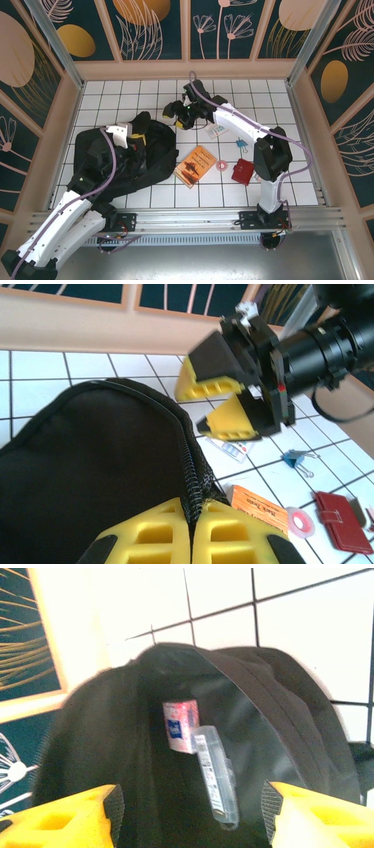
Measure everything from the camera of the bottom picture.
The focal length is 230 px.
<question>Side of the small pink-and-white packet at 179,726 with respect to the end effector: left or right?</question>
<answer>left</answer>
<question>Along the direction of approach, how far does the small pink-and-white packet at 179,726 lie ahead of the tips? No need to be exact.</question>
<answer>about 18 cm</answer>
